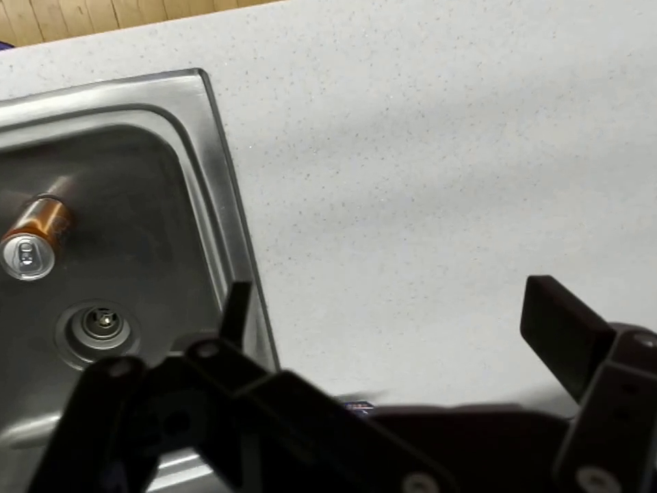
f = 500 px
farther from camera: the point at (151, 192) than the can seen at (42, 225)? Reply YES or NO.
YES
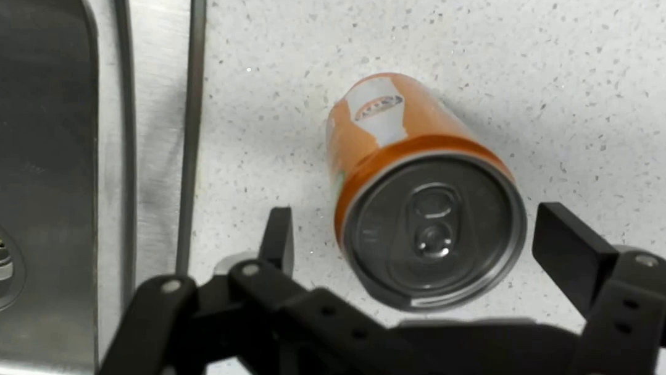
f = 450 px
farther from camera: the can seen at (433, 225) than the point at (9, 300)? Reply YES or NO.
NO
